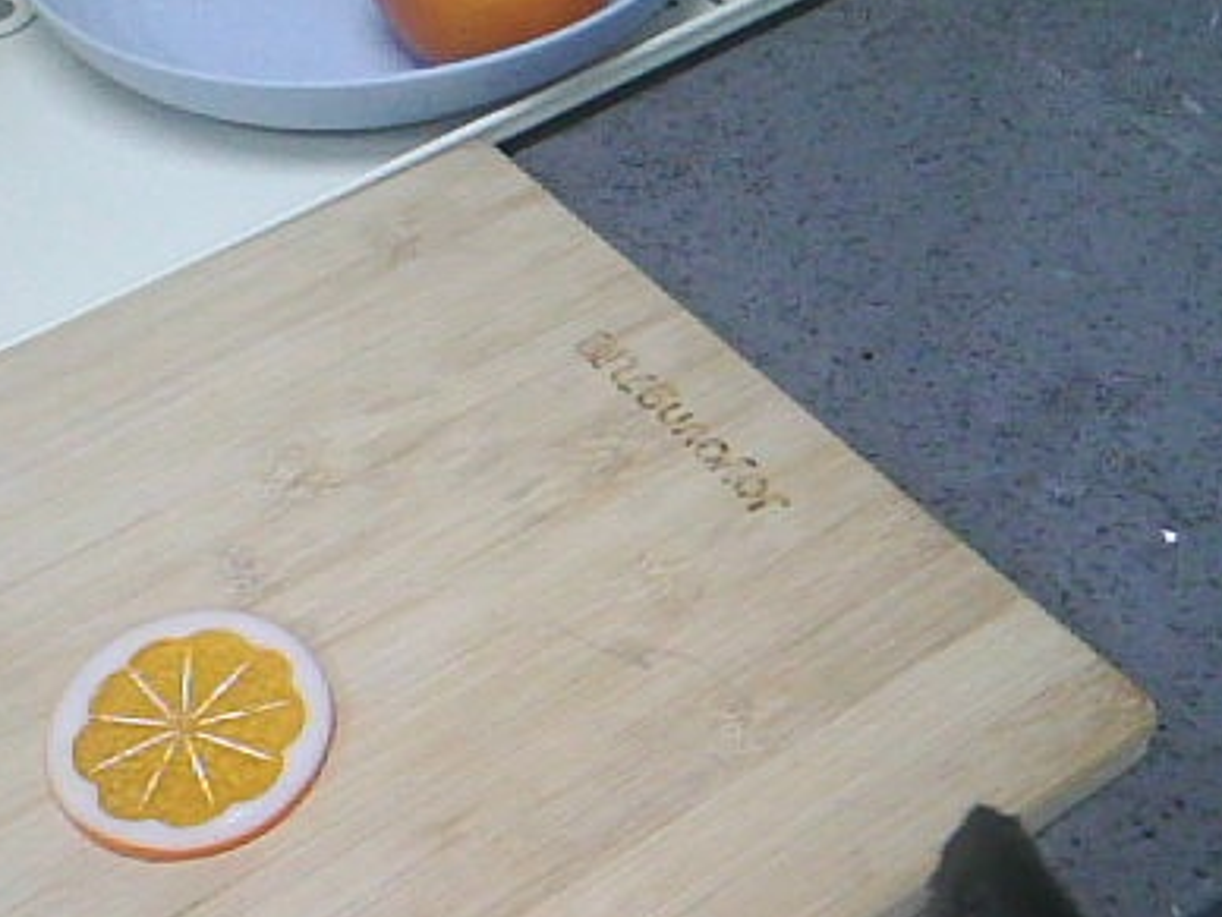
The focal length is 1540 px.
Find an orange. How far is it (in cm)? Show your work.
Location: (190, 732)
Edge pixels: (48, 771), (329, 700)
Size in pixels = √((329 - 48)² + (771 - 700)²) = 290 px
Actual size ≈ 5.6 cm
Depth = focal length × actual size / size in pixels = 1540 × 5.6 / 290 = 29.7 cm
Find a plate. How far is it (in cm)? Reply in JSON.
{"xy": [294, 48], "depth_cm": 47.7}
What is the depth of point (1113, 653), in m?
0.322
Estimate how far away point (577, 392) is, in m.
0.362
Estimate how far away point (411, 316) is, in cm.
38.2
